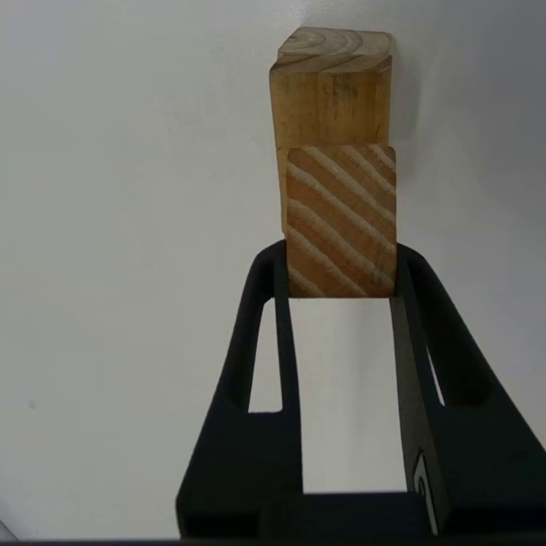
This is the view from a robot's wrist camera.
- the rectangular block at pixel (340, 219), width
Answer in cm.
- ~2.4 centimeters.
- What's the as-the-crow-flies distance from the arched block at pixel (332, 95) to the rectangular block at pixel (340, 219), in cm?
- ~2.6 centimeters.
